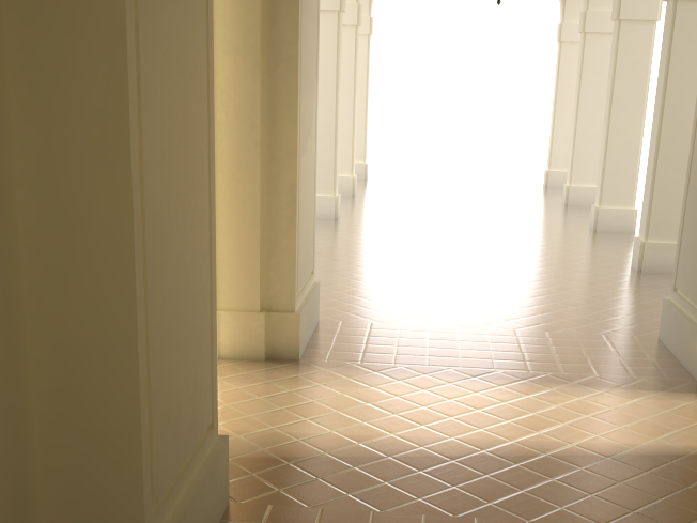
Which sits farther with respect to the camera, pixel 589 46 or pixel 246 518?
pixel 589 46

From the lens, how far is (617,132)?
16583 mm

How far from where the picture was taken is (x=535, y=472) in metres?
5.96

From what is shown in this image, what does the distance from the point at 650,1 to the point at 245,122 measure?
10573 mm

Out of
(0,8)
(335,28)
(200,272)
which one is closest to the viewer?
(0,8)

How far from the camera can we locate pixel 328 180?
17.2 metres

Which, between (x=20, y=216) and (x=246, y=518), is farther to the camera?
(x=246, y=518)

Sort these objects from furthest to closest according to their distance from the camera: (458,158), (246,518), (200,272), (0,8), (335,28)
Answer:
(458,158) > (335,28) > (246,518) > (200,272) > (0,8)

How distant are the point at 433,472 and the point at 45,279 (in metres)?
3.08

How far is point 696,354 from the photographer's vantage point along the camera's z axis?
815cm

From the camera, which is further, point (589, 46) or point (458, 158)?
point (458, 158)

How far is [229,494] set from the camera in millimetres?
5493

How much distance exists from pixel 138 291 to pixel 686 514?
3.56 m

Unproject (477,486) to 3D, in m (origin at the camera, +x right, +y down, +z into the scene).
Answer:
(0.80, 1.40, 5.71)

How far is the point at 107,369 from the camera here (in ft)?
12.3

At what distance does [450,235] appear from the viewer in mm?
15816

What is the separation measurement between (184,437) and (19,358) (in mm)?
1059

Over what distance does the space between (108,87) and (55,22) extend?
0.29m

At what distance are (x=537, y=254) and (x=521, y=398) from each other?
7.12 meters

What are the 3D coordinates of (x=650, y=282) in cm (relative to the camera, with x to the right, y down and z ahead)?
(399, 29, 1235)

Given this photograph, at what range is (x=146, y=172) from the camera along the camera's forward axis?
3803 millimetres

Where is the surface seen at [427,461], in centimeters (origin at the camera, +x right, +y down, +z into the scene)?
(52, 132, 609)

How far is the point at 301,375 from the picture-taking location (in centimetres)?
787
